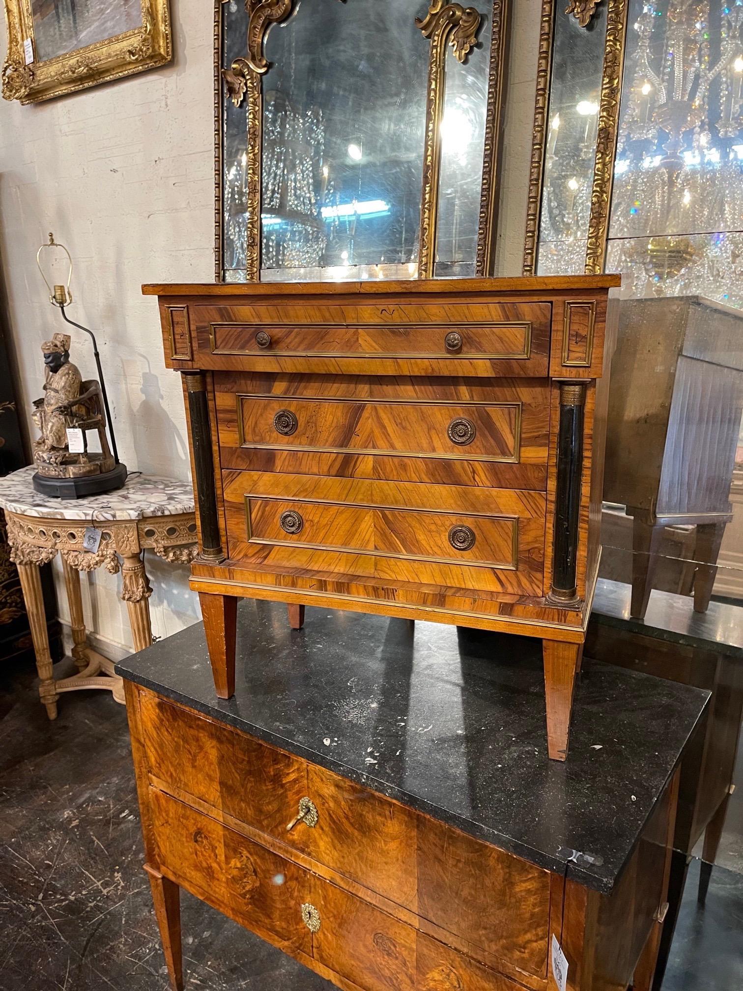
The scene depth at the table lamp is 7.3 feet.
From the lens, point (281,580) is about 4.4 feet away.
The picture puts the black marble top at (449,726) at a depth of 4.4 feet.
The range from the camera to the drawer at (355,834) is 4.2 feet.
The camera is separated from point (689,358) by 4.9 feet.
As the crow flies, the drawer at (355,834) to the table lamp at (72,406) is 4.7 feet.
